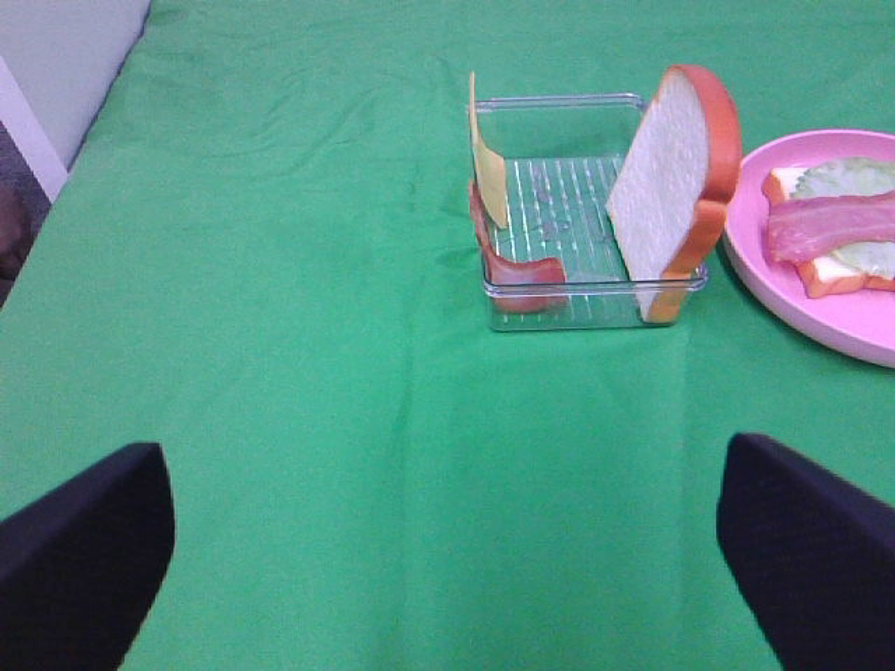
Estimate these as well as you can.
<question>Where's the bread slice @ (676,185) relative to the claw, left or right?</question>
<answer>right</answer>
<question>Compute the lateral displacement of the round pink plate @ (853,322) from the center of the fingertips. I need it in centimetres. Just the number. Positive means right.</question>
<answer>26.3</answer>
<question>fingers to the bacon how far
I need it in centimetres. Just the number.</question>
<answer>41.9</answer>
